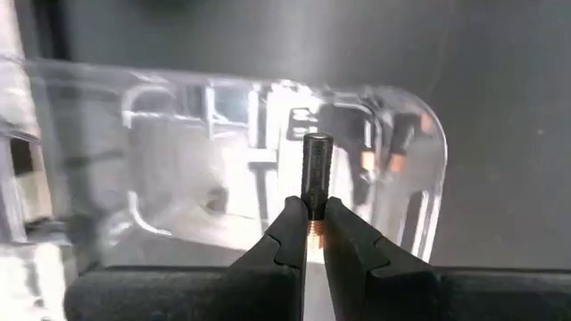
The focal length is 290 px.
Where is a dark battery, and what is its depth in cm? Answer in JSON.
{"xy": [315, 165], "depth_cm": 10.3}
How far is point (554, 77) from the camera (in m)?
0.210
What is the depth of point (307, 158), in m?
0.105
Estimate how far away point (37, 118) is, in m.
0.272
